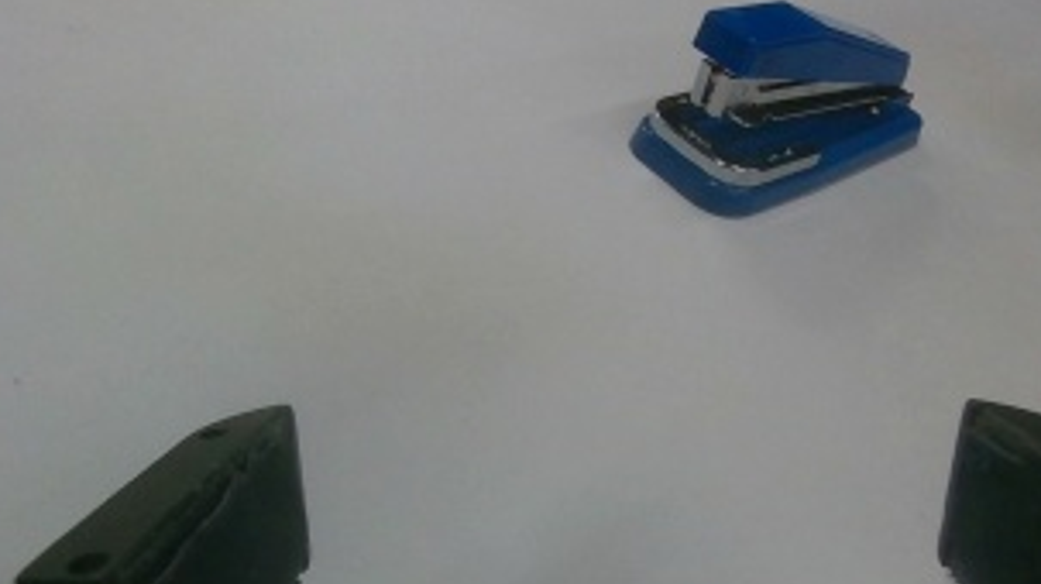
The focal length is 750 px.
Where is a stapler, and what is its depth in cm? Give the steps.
Position in the image: (795, 115)
Opposite edges: (728, 215), (843, 24)
Size in pixels = sqrt((843 - 728)^2 + (215 - 24)^2) = 223 px
True size ≈ 7.9 cm
Distance from the camera = focal length * true size / size in pixels = 750 * 7.9 / 223 = 26.6 cm
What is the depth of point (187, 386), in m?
0.180
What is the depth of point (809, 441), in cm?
20.1
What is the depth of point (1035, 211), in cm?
30.4
